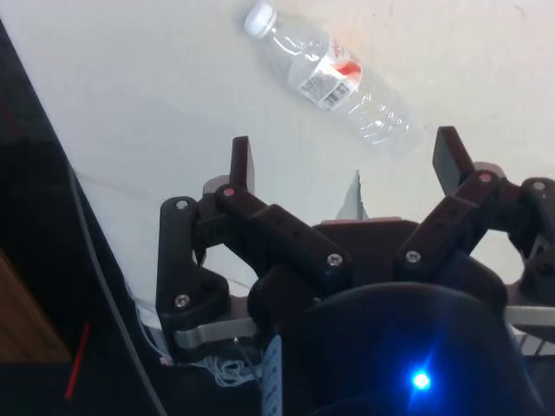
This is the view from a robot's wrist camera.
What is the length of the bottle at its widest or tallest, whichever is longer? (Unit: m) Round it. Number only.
0.20
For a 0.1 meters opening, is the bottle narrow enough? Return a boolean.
true
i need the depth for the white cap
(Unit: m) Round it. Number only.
0.55
